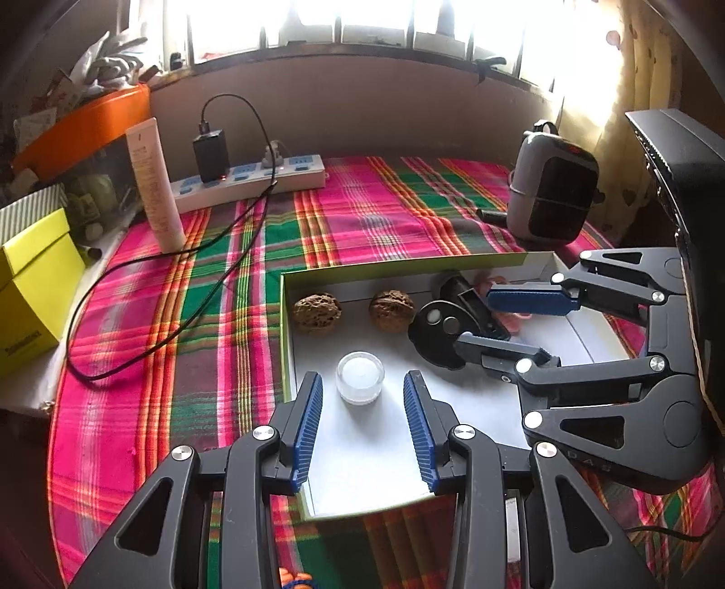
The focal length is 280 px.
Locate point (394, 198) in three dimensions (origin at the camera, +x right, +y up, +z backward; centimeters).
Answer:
(4.1, 13.8, -33.1)

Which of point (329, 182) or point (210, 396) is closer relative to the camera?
point (210, 396)

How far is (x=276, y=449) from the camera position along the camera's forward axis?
0.074 metres

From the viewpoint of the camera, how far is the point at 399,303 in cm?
17.8

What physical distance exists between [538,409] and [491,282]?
0.131 m

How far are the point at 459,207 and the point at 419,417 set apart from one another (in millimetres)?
311

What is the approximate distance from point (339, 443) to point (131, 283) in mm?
258

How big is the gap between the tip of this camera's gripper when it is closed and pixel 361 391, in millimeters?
19

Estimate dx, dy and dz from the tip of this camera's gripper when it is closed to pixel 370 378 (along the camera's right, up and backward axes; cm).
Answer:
(0.5, -0.4, -1.9)

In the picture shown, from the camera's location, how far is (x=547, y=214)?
0.811 feet

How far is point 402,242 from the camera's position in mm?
265

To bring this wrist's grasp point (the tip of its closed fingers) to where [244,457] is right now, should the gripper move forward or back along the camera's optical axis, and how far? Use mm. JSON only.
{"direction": "back", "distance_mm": 65}

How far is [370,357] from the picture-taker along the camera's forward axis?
15.7 cm

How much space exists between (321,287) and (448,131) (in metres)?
0.511

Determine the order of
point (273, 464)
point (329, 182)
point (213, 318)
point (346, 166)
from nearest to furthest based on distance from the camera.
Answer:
point (273, 464), point (213, 318), point (329, 182), point (346, 166)

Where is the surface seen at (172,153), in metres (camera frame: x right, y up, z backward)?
(-0.362, 0.294, -0.379)

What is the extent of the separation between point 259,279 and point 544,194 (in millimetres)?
295

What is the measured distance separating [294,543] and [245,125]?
572mm

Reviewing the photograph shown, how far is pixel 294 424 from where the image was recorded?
84mm

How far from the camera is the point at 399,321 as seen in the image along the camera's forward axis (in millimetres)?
178

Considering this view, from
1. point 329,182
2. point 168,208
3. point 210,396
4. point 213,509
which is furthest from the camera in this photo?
point 329,182

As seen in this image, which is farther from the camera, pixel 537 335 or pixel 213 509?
pixel 537 335

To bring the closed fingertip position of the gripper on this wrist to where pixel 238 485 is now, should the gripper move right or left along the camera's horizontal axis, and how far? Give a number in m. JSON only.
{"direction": "left", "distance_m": 0.031}

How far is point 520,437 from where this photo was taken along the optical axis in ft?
0.464

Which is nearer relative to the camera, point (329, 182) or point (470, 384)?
point (470, 384)

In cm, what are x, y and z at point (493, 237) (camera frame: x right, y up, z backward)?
(14.8, 7.9, -28.4)

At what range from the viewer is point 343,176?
374mm
